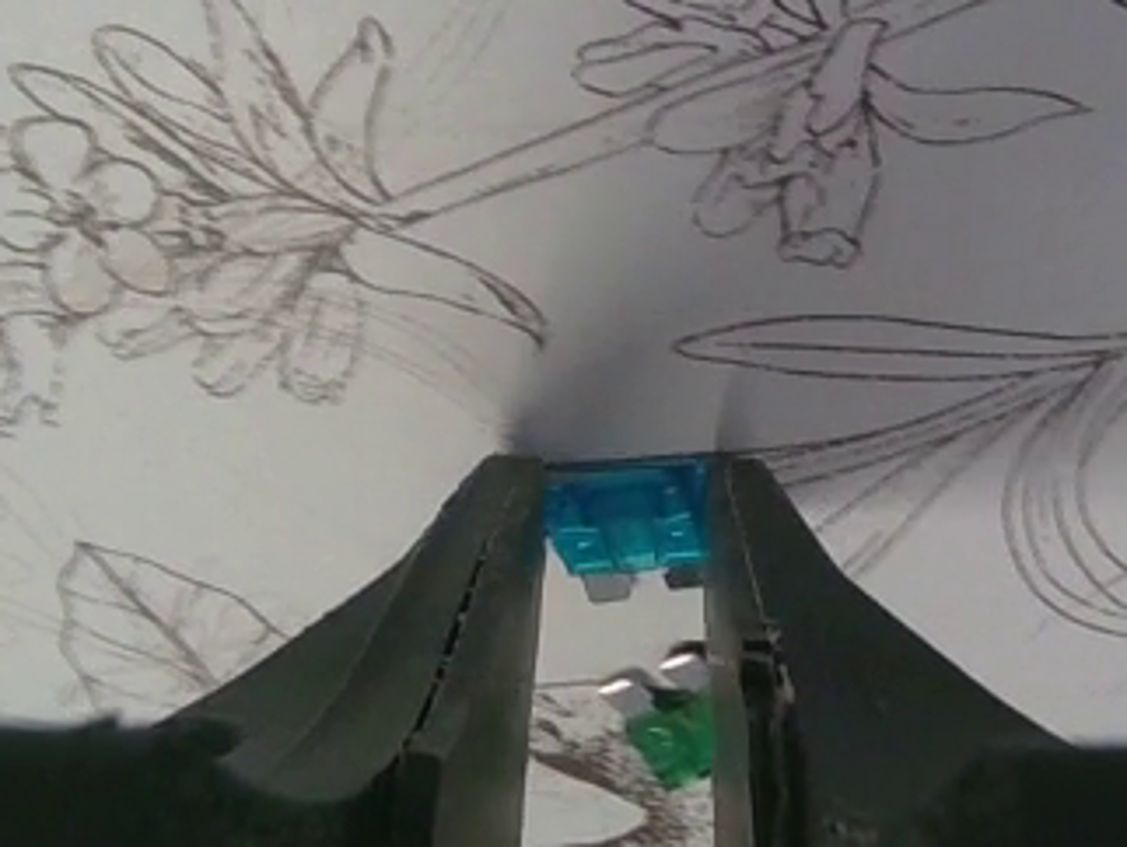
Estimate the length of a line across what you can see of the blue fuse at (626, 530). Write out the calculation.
Actual size ≈ 1.3 cm
Opposite edges: (626, 463), (626, 579)
Size in the image = 579 - 463 = 116 px
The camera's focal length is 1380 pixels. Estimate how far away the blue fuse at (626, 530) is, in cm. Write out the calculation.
Distance = focal length * actual size / size in the image = 1380 * 1.3 / 116 = 15.5 cm
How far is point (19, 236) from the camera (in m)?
0.134
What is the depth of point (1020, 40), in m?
0.118
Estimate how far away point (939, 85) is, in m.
0.121
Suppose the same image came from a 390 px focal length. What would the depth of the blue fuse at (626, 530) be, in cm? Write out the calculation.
Distance = focal length * actual size / size in the image = 390 * 1.3 / 116 = 4.4 cm
